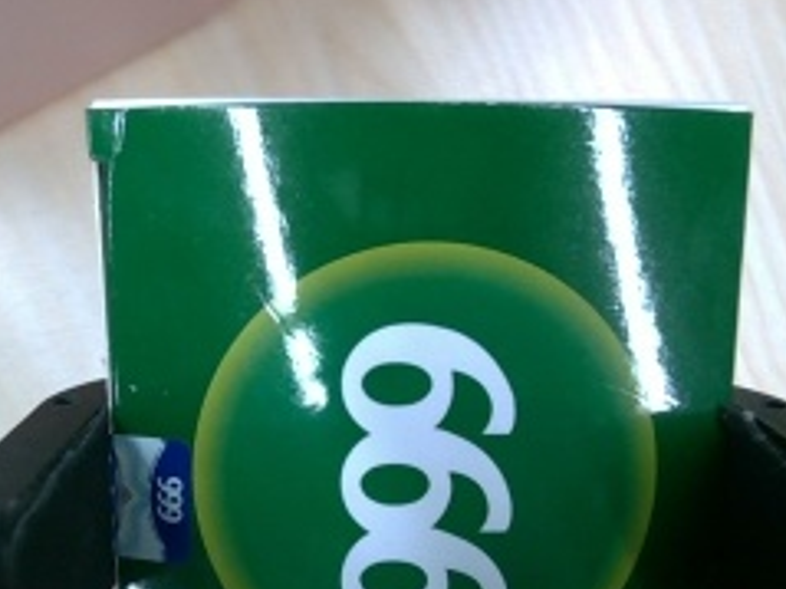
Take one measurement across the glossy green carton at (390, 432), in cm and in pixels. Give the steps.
Real size: about 6.6 cm
Edge pixels: (116, 432), (715, 432)
Apparent size = 715 - 116 = 599 px
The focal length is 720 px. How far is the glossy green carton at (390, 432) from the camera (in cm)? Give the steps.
Depth = focal length * real size / apparent size = 720 * 6.6 / 599 = 7.9 cm
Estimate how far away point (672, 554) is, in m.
0.08
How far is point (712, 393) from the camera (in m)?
0.08
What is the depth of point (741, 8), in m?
0.28
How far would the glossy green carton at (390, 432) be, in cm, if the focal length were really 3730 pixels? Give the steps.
Depth = focal length * real size / apparent size = 3730 * 6.6 / 599 = 41.1 cm
